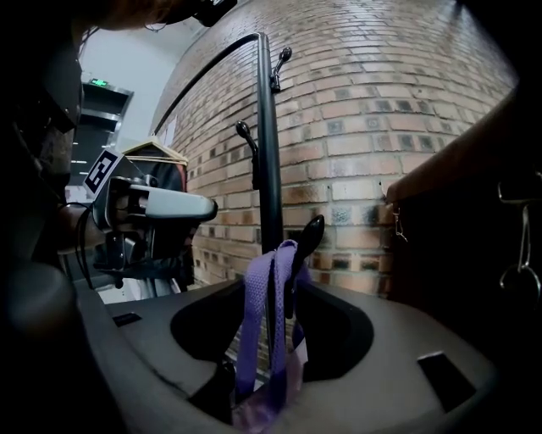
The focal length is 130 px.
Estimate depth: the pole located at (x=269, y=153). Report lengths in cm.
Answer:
13.2 centimetres
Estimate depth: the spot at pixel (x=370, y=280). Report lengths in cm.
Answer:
27.2 centimetres
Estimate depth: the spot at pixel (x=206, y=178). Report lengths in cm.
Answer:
56.1 centimetres
